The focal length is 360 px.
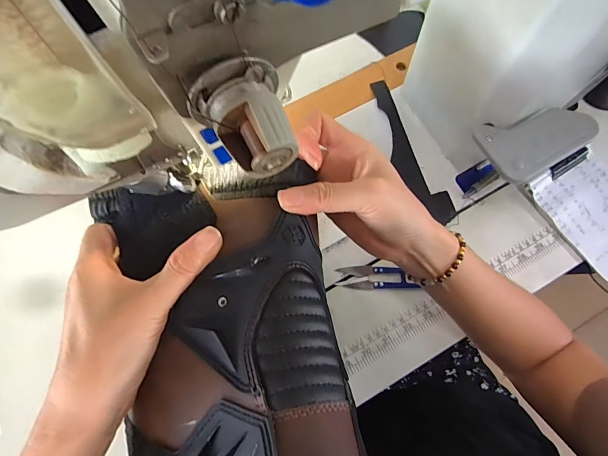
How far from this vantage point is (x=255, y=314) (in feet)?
0.68

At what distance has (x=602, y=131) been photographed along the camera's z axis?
0.45m

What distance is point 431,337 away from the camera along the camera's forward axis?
14.65 inches

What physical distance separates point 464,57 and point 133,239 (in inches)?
12.05

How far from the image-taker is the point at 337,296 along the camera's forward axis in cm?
40.5

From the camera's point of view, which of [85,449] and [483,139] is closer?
[85,449]

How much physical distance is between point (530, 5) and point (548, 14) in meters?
0.01

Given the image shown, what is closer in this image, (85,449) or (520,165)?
(85,449)

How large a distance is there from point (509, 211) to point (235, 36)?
16.70 inches

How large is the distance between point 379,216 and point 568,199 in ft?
1.05

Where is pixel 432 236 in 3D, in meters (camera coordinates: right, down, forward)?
(0.092, 0.006, 0.248)

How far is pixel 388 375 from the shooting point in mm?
360

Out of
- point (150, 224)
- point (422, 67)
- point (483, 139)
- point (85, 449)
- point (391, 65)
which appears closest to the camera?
point (85, 449)

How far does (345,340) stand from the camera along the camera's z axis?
1.266ft

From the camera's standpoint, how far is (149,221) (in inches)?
9.58

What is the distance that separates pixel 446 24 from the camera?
1.014 feet

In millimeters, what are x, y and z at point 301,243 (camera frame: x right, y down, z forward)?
(-1, 10, 225)

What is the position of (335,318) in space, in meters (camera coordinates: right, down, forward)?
(0.036, 0.100, 0.396)

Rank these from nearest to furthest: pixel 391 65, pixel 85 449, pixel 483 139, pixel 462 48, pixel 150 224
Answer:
pixel 85 449, pixel 150 224, pixel 462 48, pixel 483 139, pixel 391 65

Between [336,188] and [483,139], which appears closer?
[336,188]

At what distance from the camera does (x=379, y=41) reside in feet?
2.15

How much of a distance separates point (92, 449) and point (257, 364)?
0.314ft

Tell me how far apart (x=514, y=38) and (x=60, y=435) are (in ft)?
1.21
